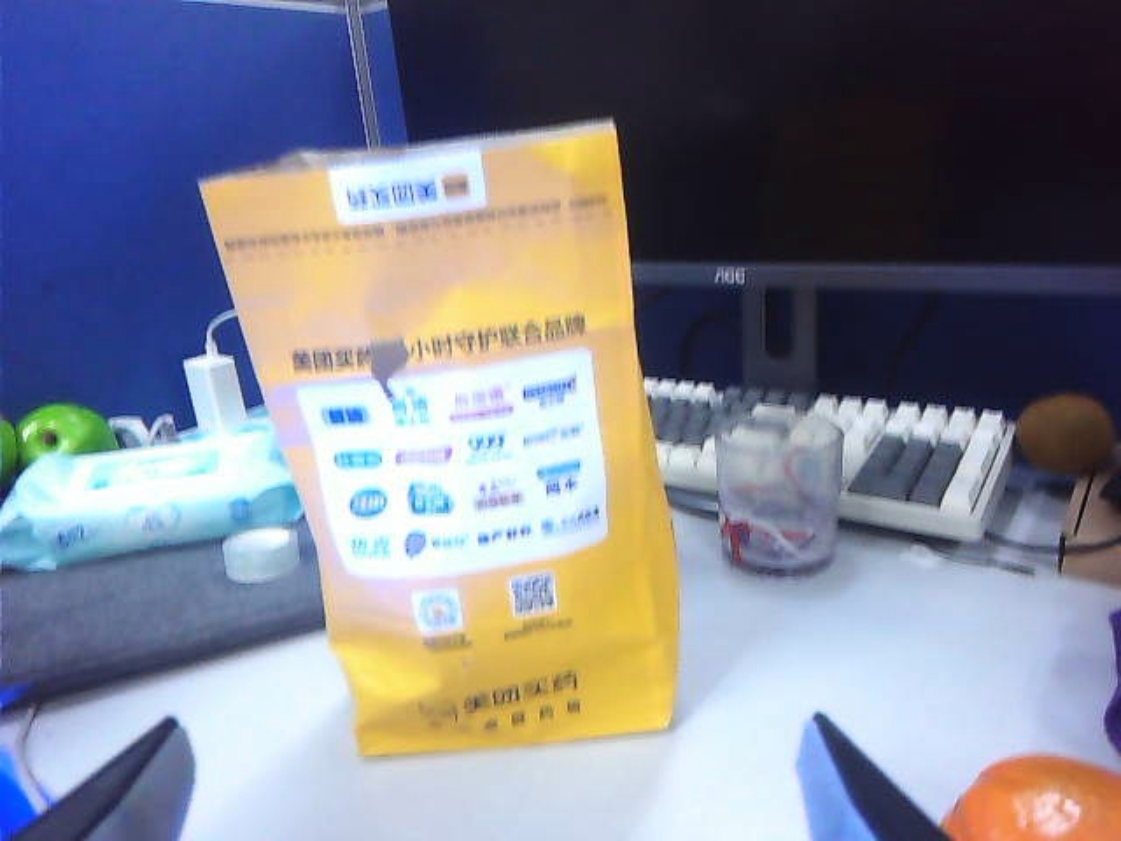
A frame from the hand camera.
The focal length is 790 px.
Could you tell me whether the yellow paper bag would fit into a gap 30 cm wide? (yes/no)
Yes.
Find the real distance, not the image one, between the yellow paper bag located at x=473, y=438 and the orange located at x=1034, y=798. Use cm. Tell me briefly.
It's about 22.0 cm.
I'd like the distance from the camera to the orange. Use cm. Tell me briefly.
Depth: 24.4 cm.
